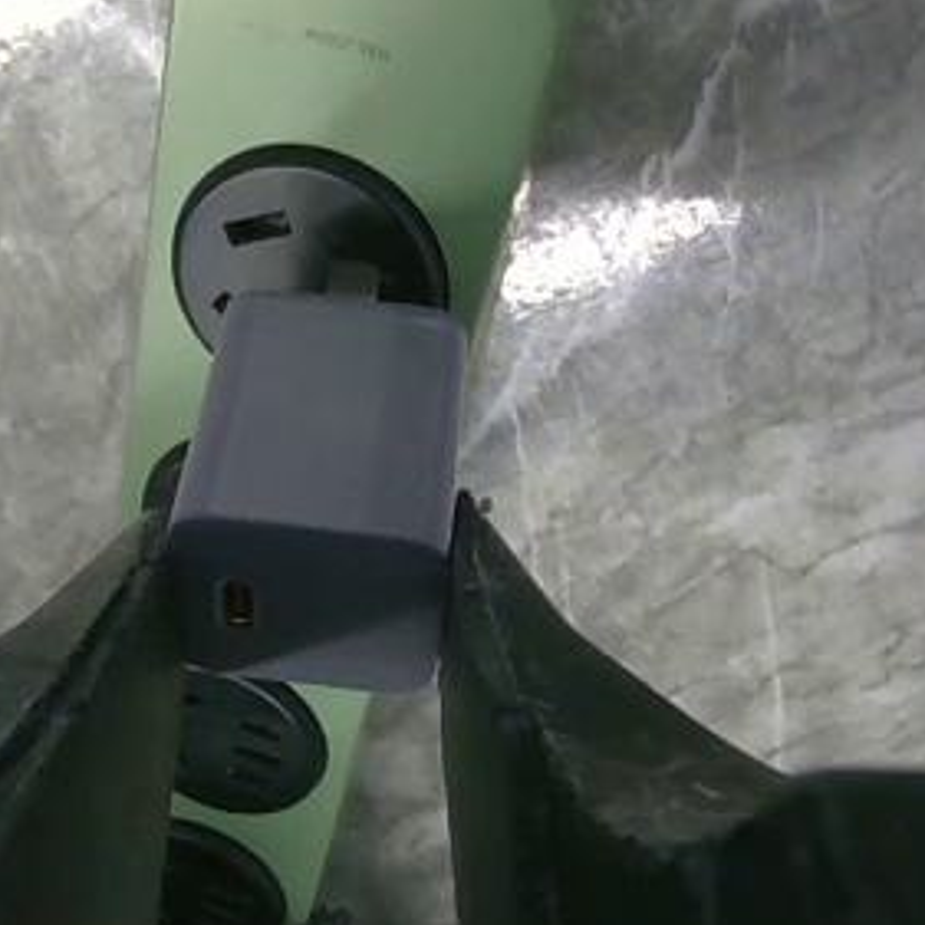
width of the plug at [307, 548] in scene = 2.7 centimeters.
distance camera to the plug at [307, 548] = 12.8 centimeters.
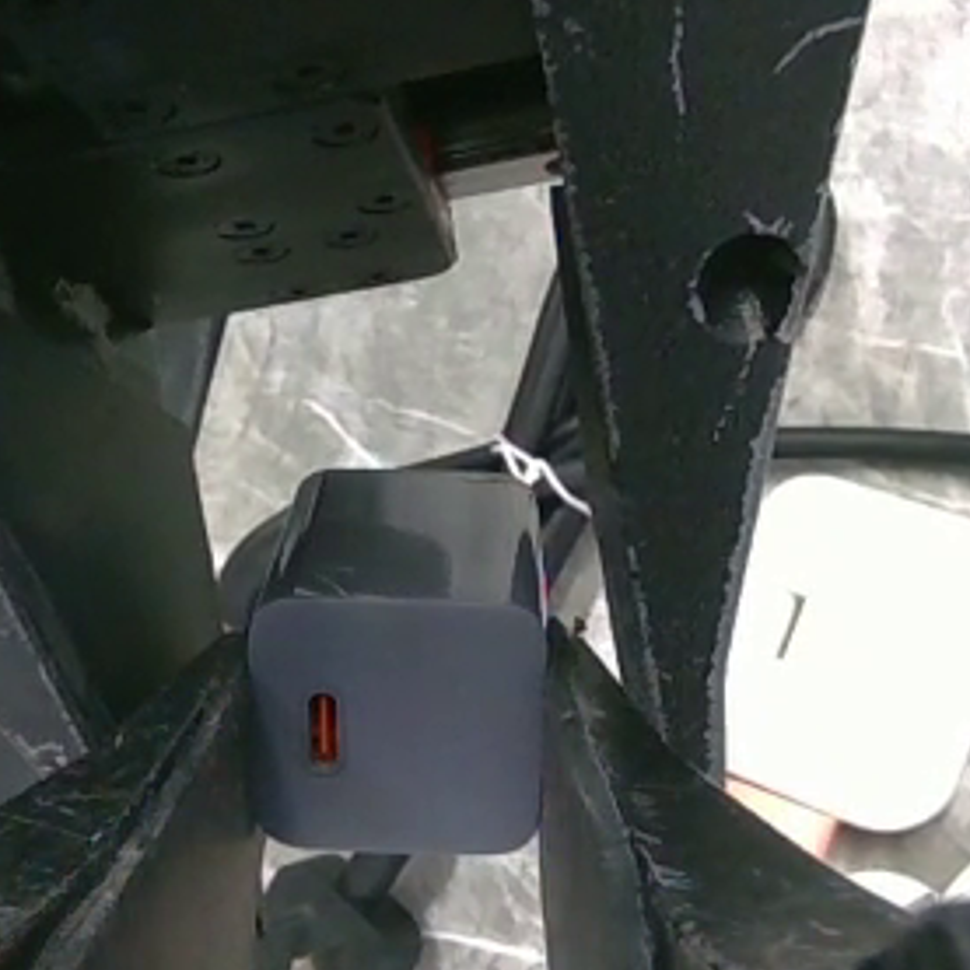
width of the dark grey plug at [397, 642] in scene = 2.7 centimeters.
distance camera to the dark grey plug at [397, 642] = 12.7 centimeters.
